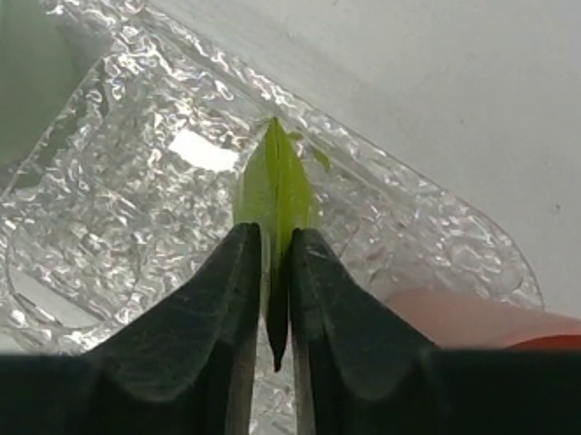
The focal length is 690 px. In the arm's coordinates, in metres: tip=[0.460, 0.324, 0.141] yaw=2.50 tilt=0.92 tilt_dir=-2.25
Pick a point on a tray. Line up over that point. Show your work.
Tray: pixel (123, 255)
Where the gripper would land: (272, 244)
Gap right in the picture: about -0.055 m
Gap up in the picture: about -0.013 m
Picture right, in the arm's axes = (cos(yaw), sin(yaw)) = (cos(2.50), sin(2.50)) = (-0.801, 0.598)
Picture up, in the arm's axes = (-sin(yaw), cos(yaw)) = (-0.598, -0.801)
Move = gap right * picture right + gap up * picture up = -0.055 * (-0.801, 0.598) + (-0.013) * (-0.598, -0.801) = (0.052, -0.022) m
Goal = tip + move = (0.460, 0.324) + (0.052, -0.022) = (0.512, 0.302) m
Distance to move = sqrt(0.052^2 + (-0.022)^2) = 0.056 m
Lined up to begin with (within 0.02 m)? 0.056 >= 0.02, so no
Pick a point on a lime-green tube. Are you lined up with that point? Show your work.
Lime-green tube: pixel (274, 192)
Where the gripper would land: (272, 244)
Gap right in the picture: about 0.001 m
Gap up in the picture: about 0.011 m
Picture right, in the arm's axes = (cos(yaw), sin(yaw)) = (cos(2.50), sin(2.50)) = (-0.801, 0.598)
Picture up, in the arm's axes = (-sin(yaw), cos(yaw)) = (-0.598, -0.801)
Move = gap right * picture right + gap up * picture up = 0.001 * (-0.801, 0.598) + 0.011 * (-0.598, -0.801) = (-0.007, -0.008) m
Goal = tip + move = (0.460, 0.324) + (-0.007, -0.008) = (0.453, 0.316) m
Distance to move = sqrt((-0.007)^2 + (-0.008)^2) = 0.011 m
Lined up (within 0.02 m)? 0.011 < 0.02, so yes
